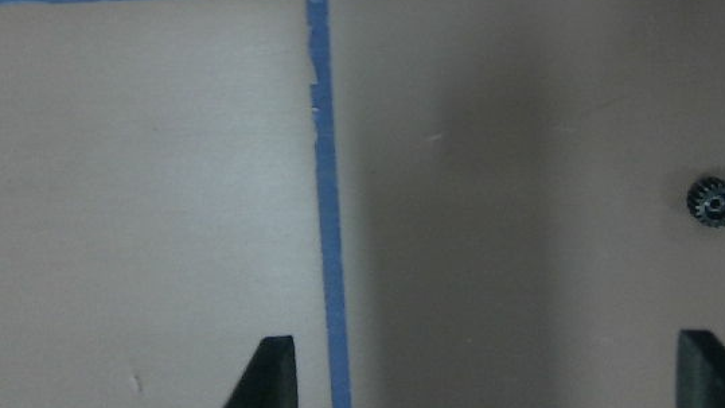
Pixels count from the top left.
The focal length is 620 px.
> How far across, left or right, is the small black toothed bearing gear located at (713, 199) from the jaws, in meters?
right by 0.117 m
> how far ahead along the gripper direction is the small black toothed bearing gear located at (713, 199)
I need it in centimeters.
about 13.4 cm
